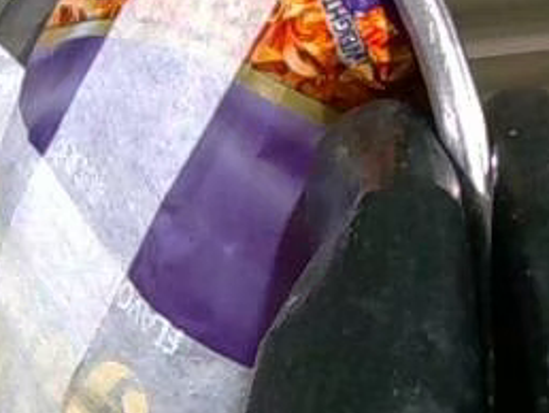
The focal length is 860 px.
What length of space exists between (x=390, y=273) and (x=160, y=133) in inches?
2.45

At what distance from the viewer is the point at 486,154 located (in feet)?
0.298

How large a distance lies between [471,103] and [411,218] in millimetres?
30

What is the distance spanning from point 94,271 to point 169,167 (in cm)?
1.9

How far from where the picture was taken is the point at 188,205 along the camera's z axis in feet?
0.386

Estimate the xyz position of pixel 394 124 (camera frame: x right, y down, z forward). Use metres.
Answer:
(0.014, -0.009, 0.097)

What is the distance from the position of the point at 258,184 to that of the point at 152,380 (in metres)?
0.030

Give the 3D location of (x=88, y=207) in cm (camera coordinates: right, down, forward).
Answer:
(-2.6, 0.0, 12.7)

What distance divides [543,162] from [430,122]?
0.023 m

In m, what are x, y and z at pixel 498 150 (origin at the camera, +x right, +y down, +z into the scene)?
(0.024, -0.006, 0.091)

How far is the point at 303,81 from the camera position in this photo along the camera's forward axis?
111 mm

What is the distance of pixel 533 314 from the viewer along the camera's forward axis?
2.50 inches

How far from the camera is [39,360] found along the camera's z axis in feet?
0.436

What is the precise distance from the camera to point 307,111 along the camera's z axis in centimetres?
11.1

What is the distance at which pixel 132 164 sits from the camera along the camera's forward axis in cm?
12.3

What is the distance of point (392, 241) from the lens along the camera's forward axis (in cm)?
6.8

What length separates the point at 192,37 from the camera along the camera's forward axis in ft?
0.386

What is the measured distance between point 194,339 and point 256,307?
0.010m
